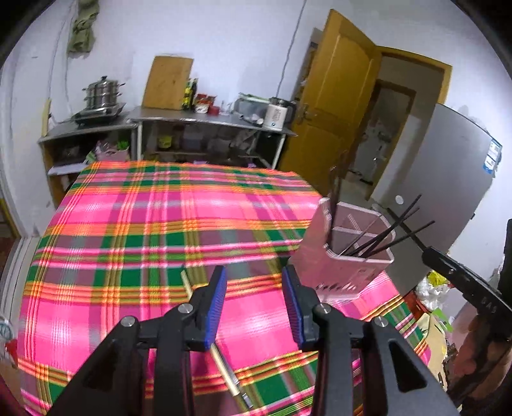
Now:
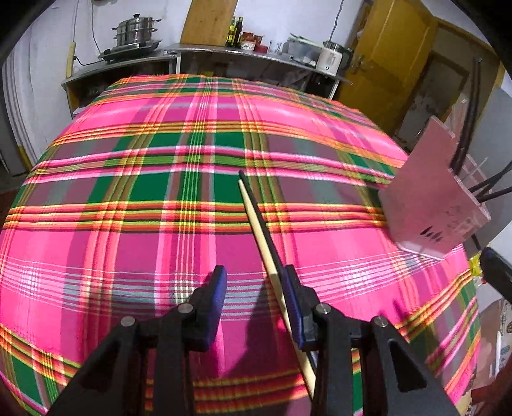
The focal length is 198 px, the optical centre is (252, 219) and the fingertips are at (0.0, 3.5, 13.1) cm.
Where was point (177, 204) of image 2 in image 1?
[148, 288]
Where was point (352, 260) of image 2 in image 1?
[254, 314]
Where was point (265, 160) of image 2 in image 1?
[198, 253]
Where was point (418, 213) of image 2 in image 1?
[314, 273]
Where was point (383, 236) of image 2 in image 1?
[283, 294]
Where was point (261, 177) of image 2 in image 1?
[195, 267]
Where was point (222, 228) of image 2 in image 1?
[174, 302]
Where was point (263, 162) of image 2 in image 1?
[197, 255]
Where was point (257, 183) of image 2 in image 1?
[192, 271]
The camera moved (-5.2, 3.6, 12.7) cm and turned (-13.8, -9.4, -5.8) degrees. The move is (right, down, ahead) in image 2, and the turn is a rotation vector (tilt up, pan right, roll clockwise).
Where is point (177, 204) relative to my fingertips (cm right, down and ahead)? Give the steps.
In image 1: (148, 288)
Lens distortion: too large to triangulate
Depth: about 15.4 cm
Right of the camera: about -6.2 cm
Down from the camera: about -1.3 cm
From the fingertips = (right, down, depth) - fingertips = (-6.2, -1.3, 15.4) - (0.0, 3.5, 13.1) = (-6.2, -4.8, 2.3) cm
Between the fingers? no
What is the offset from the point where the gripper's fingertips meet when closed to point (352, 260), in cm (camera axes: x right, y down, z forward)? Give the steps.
In image 1: (254, 314)
Lens distortion: too large to triangulate
Depth: about 15.7 cm
Right of the camera: about 8.9 cm
Down from the camera: about 3.6 cm
From the fingertips = (right, down, depth) - fingertips = (8.9, 3.6, 15.7) - (0.0, 3.5, 13.1) = (8.9, 0.1, 2.6) cm
Between the fingers? no
